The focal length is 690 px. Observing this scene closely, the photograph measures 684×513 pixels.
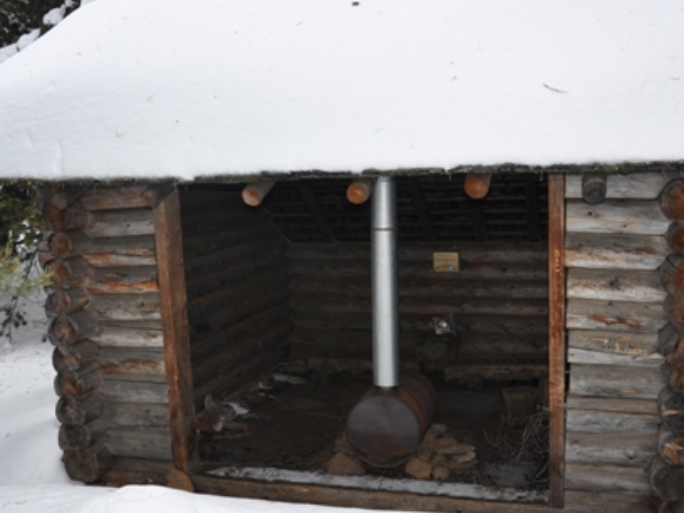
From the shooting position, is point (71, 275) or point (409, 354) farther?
point (409, 354)

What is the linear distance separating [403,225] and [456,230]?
2.52ft

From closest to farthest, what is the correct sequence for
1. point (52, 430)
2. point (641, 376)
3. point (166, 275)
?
1. point (641, 376)
2. point (166, 275)
3. point (52, 430)

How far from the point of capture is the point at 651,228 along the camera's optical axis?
514cm

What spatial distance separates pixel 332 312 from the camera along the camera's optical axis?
10.8m

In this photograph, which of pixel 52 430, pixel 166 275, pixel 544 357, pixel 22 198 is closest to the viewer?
pixel 166 275

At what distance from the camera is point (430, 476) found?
670cm

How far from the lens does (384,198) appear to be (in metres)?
6.49

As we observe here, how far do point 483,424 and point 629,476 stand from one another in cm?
298

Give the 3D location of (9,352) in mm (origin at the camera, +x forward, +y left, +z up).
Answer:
(12636, 5978, -1737)

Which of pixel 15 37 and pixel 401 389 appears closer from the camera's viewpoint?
pixel 401 389

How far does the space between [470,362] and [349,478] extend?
13.5 feet

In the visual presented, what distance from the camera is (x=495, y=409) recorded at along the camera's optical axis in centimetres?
884

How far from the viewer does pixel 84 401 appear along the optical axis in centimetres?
668

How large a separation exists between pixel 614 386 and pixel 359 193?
99.5 inches

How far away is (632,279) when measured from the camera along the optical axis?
206 inches

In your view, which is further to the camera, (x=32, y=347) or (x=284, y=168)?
(x=32, y=347)

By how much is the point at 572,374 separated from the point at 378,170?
225 cm

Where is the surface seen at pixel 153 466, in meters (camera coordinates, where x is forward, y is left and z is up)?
(6.70, 1.81, -2.03)

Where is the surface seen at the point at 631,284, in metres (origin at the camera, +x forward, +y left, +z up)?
(5.24, -2.22, -0.21)

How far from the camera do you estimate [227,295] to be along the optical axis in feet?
30.6

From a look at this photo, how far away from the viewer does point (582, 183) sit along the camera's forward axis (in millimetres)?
5190

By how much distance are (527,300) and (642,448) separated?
179 inches
